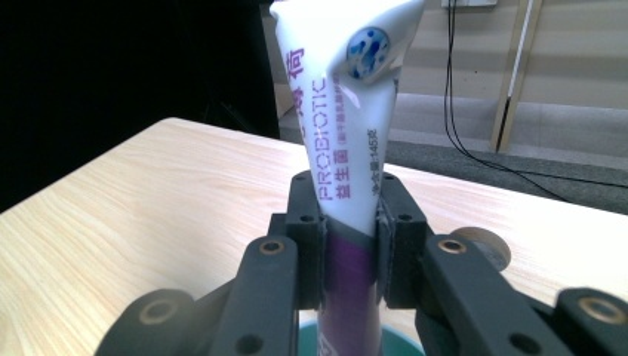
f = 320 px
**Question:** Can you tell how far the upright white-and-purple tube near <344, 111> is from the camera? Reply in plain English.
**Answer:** Along the camera's viewing axis, the upright white-and-purple tube near <344, 111> is 7.5 centimeters out.

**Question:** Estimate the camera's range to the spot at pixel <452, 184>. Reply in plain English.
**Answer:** From where the picture was taken, the spot at pixel <452, 184> is about 33.4 centimeters away.

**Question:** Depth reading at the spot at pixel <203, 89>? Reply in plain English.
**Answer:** In this image, the depth of the spot at pixel <203, 89> is roughly 143.8 centimeters.

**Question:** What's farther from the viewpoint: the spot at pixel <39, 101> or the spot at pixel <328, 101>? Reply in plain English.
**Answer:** In terms of distance to the camera, between the spot at pixel <39, 101> and the spot at pixel <328, 101> the larger belongs to the spot at pixel <39, 101>.

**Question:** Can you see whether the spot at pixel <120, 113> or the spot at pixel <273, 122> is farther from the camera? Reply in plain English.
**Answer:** Of the spot at pixel <120, 113> and the spot at pixel <273, 122>, the camera is farther from the spot at pixel <273, 122>.

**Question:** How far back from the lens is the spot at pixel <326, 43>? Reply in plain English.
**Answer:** Seen from the camera, the spot at pixel <326, 43> lies at a depth of 7.1 centimeters.

